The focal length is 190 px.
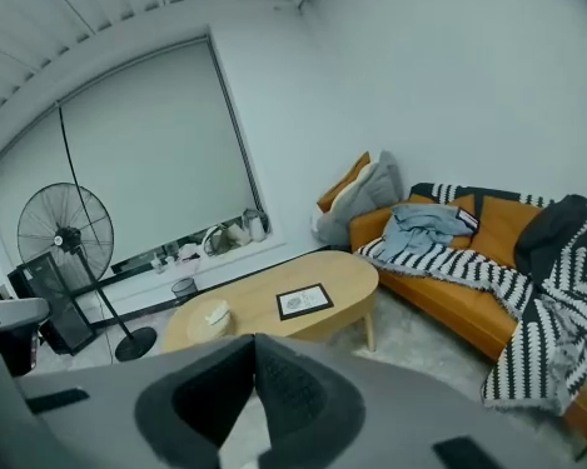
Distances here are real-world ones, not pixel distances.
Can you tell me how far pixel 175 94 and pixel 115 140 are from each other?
73.3cm

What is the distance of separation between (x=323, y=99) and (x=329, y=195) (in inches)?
42.63

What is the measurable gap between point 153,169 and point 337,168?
1787 millimetres

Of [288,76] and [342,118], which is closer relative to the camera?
[288,76]

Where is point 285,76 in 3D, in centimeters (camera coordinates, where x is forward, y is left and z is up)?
(147.9, 0.7, 145.5)

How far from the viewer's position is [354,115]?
5.397 ft

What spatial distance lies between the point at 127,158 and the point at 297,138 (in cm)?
162.2

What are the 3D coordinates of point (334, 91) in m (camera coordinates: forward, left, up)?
(1.670, -0.463, 1.413)

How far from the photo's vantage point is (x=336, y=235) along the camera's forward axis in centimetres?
141.3

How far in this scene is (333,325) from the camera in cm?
65.3

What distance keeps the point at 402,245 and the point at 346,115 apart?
141.7 cm

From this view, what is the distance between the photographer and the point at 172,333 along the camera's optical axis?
2.088 feet

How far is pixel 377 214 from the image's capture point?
1282 mm

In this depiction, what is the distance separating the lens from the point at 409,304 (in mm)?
1138

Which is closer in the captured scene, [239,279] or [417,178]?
[417,178]

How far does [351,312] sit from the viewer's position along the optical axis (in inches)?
26.42

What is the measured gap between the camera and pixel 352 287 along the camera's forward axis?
2.463 feet

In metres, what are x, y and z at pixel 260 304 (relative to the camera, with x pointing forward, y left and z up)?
(0.756, 0.131, -0.297)

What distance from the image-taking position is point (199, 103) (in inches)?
57.27

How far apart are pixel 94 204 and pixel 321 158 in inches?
74.88

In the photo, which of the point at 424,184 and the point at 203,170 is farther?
the point at 203,170
